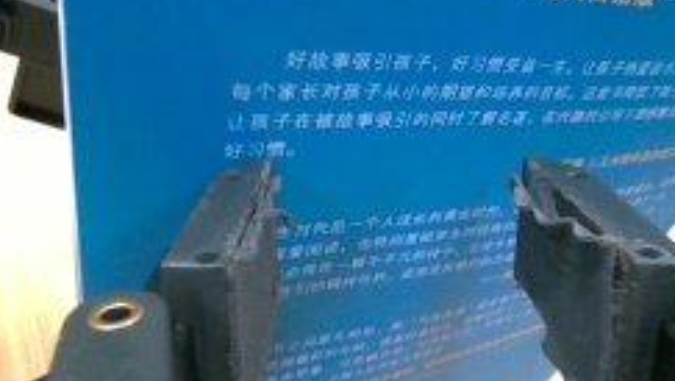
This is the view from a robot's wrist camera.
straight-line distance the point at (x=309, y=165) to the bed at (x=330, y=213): not in this picture
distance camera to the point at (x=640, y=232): 7.5 cm
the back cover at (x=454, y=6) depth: 10.4 cm
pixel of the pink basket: not found
